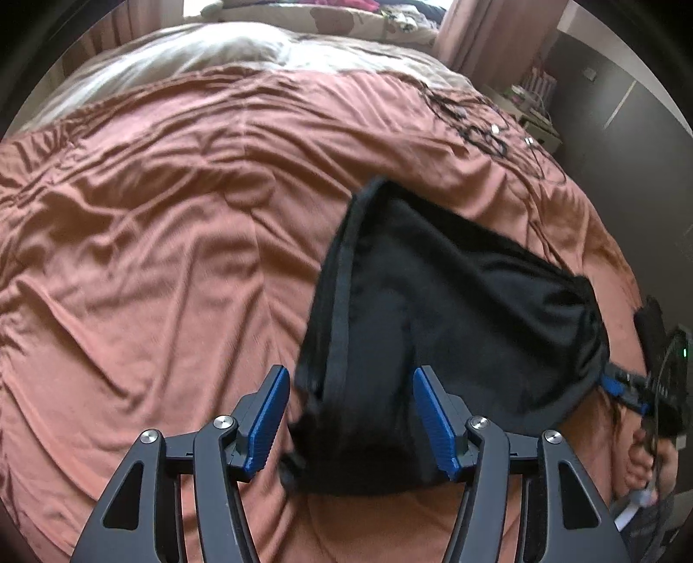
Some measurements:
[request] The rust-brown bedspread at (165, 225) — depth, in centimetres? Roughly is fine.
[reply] Roughly 21 cm.
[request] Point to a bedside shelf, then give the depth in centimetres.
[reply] (540, 131), 89 cm
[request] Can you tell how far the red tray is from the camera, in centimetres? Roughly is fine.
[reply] I don't see the red tray anywhere in the frame.
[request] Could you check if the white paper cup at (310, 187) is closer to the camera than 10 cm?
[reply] I don't see a white paper cup.
